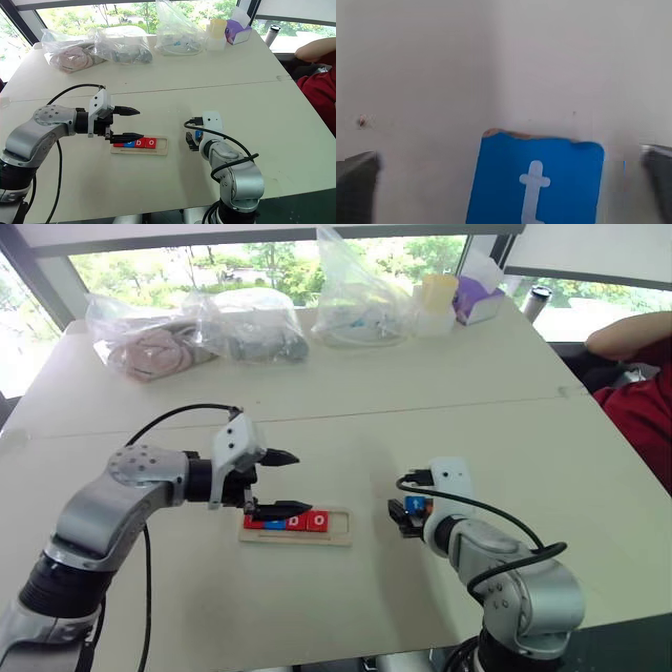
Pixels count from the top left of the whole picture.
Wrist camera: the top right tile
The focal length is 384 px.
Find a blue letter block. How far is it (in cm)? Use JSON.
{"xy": [535, 200], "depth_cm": 9.2}
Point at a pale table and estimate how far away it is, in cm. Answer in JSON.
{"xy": [450, 10], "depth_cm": 12.5}
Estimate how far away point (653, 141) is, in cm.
10.4
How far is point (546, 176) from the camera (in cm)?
9.4
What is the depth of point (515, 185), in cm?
9.4
